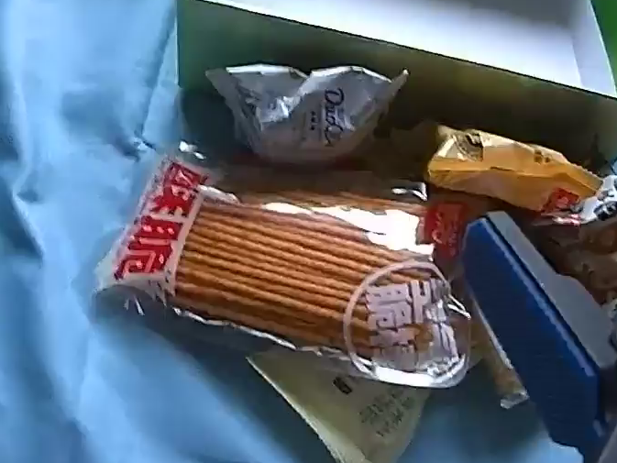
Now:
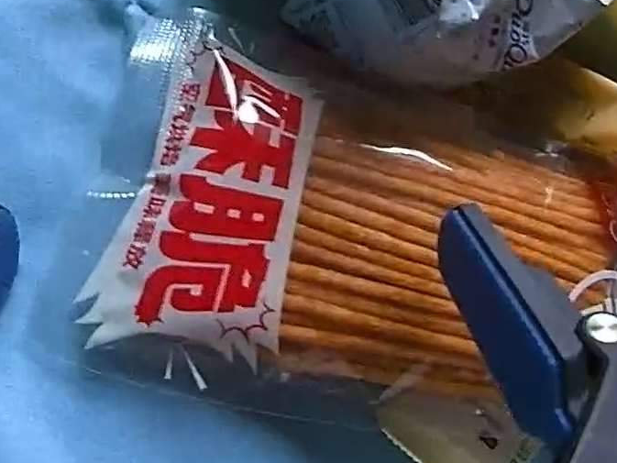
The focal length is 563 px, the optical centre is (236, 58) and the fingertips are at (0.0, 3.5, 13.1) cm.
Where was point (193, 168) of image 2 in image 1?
[148, 212]
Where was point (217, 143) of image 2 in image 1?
[160, 200]
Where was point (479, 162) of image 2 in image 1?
[328, 201]
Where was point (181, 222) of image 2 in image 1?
[137, 235]
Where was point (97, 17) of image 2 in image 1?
[121, 152]
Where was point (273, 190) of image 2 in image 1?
[180, 218]
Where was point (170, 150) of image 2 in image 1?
[142, 207]
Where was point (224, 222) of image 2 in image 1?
[155, 233]
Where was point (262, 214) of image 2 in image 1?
[172, 229]
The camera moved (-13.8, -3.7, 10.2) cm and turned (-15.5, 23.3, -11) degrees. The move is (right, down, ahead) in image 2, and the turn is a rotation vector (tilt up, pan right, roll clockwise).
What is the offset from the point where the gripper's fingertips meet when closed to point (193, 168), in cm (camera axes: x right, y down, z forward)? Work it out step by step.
Match in image 1: (148, 212)
Lens distortion: small
Without the rotation = (148, 212) rotated by (15.5, -23.3, 11) degrees = (-128, 21)
Disparity in x = -128 - 193 = -321 px
Pixels from centre = -128 - 236 = -364 px
Depth = (focal length × move right - pixels from centre × move ahead) / disparity = (563 × (-13.8) - (-364) × 10.2) / (-321) = (-7769.4 - (-3712.8)) / (-321) = -4056.6 / (-321) = 12.6 cm
Right of the camera = (x - centre x) × depth / focal length = (193 - 236) × 12.6 / 563 = -1.0 cm
Down from the camera = (y - centre y) × depth / focal length = (168 - 58) × 12.6 / 563 = 2.5 cm
Offset = (right, down, depth) - fingertips = (-1.0, 2.5, 12.6) - (0.0, 3.5, 13.1) = (-1.0, -1.0, -0.5) cm
Between the fingers? maybe
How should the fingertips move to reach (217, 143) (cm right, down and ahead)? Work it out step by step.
Match in image 1: (160, 200)
Lens distortion: small
Without the rotation = (160, 200) rotated by (15.5, -23.3, 11) degrees = (-111, 10)
Disparity in x = -111 - 217 = -328 px
Pixels from centre = -111 - 236 = -347 px
Depth = (focal length × move right - pixels from centre × move ahead) / disparity = (563 × (-13.8) - (-347) × 10.2) / (-328) = (-7769.4 - (-3539.4)) / (-328) = -4230 / (-328) = 12.9 cm
Right of the camera = (x - centre x) × depth / focal length = (217 - 236) × 12.9 / 563 = -0.4 cm
Down from the camera = (y - centre y) × depth / focal length = (143 - 58) × 12.9 / 563 = 1.9 cm
Offset = (right, down, depth) - fingertips = (-0.4, 1.9, 12.9) - (0.0, 3.5, 13.1) = (-0.4, -1.6, -0.2) cm
Between the fingers? maybe
